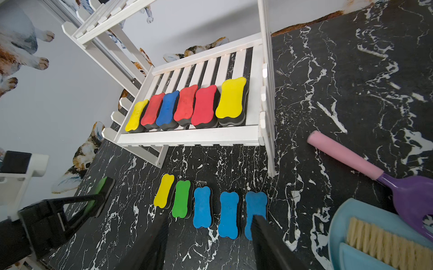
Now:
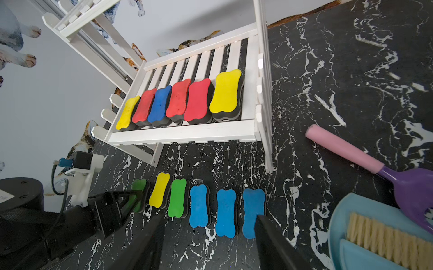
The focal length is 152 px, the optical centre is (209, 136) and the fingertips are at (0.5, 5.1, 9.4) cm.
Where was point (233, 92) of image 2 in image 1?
[239, 99]
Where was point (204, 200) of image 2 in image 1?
[208, 201]
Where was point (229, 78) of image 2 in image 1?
[235, 85]
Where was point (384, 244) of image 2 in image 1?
[383, 248]
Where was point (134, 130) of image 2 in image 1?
[143, 132]
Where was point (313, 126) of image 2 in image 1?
[315, 132]
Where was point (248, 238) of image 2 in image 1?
[250, 240]
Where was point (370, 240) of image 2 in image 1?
[369, 245]
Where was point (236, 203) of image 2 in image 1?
[238, 206]
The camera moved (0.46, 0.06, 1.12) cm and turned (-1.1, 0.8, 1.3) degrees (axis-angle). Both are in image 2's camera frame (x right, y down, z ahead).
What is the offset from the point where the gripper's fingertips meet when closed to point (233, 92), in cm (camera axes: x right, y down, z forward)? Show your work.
Same point in image 1: (239, 99)
Lens distortion: small
Without the rotation = (239, 99) rotated by (1.1, -0.8, -1.3) degrees = (236, 95)
Disparity in x = 236 - 233 = 3 px, too small to triangulate
Estimated depth ≈ 20.2 cm
Right of the camera ≈ 3.2 cm
Down from the camera ≈ -5.6 cm
Offset = (right, down, depth) - fingertips = (3.2, -5.6, 20.2) - (0.5, 5.1, 9.4) = (2.7, -10.7, 10.8) cm
Between the fingers? no
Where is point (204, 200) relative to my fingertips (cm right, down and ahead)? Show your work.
Same point in image 1: (208, 201)
Lens distortion: small
Without the rotation = (208, 201) rotated by (1.1, -0.8, -1.3) degrees = (207, 198)
Disparity in x = 207 - 204 = 3 px, too small to triangulate
Estimated depth ≈ 29.4 cm
Right of the camera ≈ -1.0 cm
Down from the camera ≈ 11.5 cm
Offset = (right, down, depth) - fingertips = (-1.0, 11.5, 29.4) - (0.5, 5.1, 9.4) = (-1.5, 6.4, 20.0) cm
Between the fingers? no
